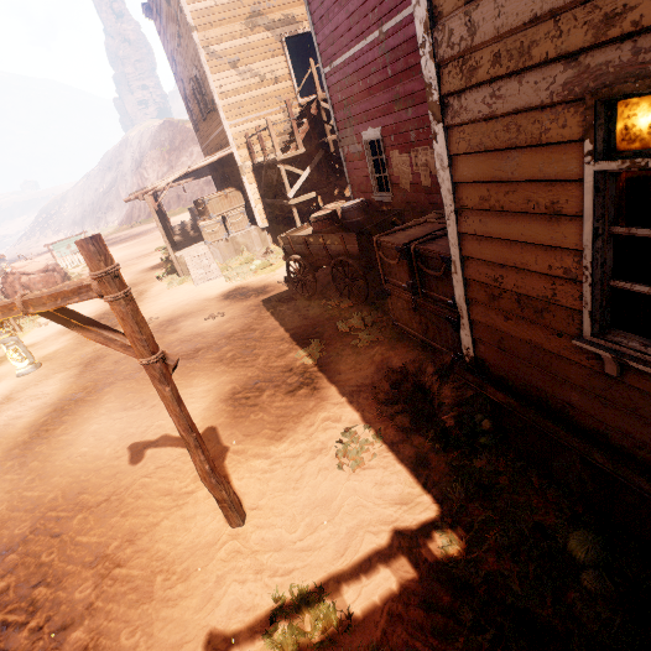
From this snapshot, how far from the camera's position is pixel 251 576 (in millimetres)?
3850

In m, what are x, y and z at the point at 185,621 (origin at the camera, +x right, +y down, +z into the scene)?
(-1.32, 2.77, 3.61)

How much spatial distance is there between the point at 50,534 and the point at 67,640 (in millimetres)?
1804

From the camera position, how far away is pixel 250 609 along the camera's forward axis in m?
3.57

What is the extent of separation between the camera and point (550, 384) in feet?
10.7

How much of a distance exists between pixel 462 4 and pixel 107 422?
796 centimetres

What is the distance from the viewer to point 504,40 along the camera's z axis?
2.45m

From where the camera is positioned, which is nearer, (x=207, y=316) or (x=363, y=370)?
(x=363, y=370)

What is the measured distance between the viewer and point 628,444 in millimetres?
2798

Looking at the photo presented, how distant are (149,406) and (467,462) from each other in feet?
19.2

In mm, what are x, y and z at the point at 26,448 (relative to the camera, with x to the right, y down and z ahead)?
(-5722, 2360, 7309)

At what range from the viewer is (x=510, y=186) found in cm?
284

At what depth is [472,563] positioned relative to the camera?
336 centimetres

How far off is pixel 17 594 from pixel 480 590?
5.02 m

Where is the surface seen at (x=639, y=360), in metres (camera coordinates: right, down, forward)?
(1.83, 0.21, 2.39)

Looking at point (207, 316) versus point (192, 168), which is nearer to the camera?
point (207, 316)

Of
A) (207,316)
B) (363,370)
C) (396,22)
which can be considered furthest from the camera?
(207,316)

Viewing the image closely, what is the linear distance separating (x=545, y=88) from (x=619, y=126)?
46 cm

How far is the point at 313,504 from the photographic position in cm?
445

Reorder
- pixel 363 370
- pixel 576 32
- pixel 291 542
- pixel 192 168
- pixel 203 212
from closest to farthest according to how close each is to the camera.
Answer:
pixel 576 32 → pixel 291 542 → pixel 363 370 → pixel 192 168 → pixel 203 212

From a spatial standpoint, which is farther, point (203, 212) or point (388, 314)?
point (203, 212)

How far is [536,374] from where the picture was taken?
3.35 meters

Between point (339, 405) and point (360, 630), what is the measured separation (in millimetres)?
2999
